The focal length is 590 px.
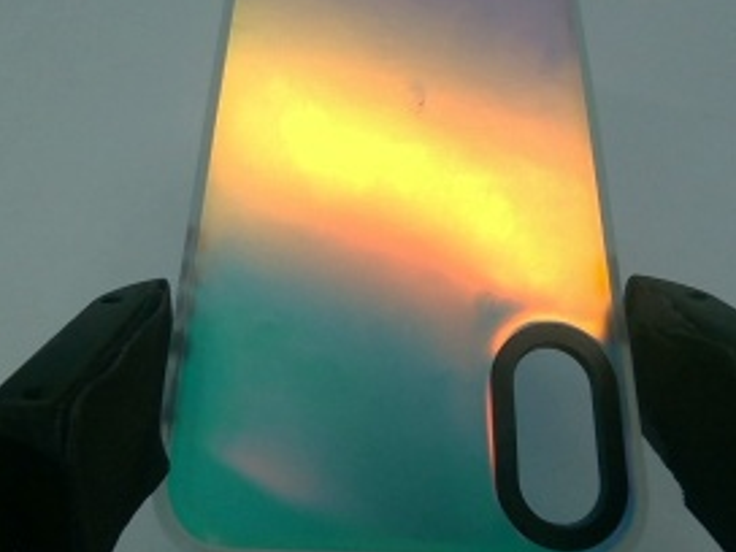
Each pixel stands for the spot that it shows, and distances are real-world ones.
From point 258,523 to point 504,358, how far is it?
1.59 inches

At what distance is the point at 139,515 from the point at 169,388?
2.99 inches

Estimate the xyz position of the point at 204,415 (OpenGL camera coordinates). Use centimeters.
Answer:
(-2.3, -1.9, -8.0)

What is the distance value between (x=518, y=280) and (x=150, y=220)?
0.133m

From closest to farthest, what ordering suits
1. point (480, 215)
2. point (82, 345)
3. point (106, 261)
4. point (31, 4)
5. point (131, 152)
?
1. point (82, 345)
2. point (480, 215)
3. point (106, 261)
4. point (131, 152)
5. point (31, 4)

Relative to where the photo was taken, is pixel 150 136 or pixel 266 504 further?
pixel 150 136

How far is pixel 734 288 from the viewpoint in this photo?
0.167 meters

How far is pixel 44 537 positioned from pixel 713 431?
7.9cm

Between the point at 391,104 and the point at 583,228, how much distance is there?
1.42 inches

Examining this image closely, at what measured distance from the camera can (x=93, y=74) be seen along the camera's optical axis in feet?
0.711

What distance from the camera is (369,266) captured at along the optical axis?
3.42 inches

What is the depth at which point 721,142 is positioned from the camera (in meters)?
0.193

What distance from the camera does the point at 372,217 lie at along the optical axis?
8.9 cm

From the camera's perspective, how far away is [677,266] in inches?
6.75

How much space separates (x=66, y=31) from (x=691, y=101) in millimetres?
235

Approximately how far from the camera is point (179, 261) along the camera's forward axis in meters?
0.176

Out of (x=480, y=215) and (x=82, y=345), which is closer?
(x=82, y=345)

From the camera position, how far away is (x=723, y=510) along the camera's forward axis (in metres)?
0.073

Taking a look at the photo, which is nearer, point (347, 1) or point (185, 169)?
point (347, 1)

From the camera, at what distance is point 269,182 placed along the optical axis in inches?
3.55

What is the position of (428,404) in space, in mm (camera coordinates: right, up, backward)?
(8, -18, -82)

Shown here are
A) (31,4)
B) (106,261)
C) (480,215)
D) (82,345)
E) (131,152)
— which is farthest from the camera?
(31,4)

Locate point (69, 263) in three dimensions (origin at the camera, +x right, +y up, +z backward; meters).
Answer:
(-0.092, 0.004, -0.176)
